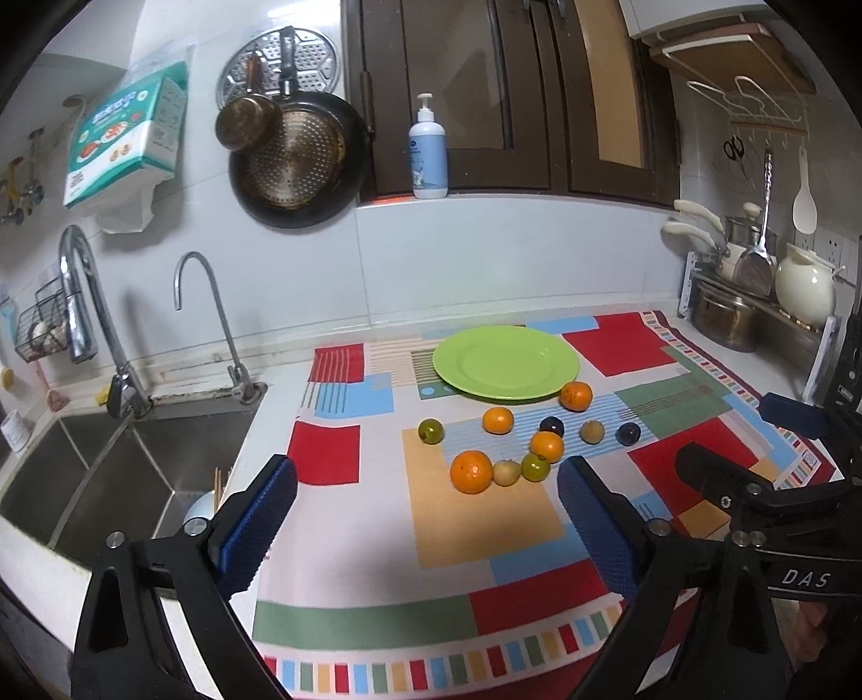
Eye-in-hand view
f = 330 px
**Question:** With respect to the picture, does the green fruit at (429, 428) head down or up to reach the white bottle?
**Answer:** up

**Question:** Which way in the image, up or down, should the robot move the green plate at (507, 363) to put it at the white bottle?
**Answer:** up

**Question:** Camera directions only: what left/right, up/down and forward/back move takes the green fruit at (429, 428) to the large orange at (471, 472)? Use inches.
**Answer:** right 1.5 in, then down 1.1 in, then back 2.8 in

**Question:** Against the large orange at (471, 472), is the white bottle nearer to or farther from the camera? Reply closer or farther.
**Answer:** farther

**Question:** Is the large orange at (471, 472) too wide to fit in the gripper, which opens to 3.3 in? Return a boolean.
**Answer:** false

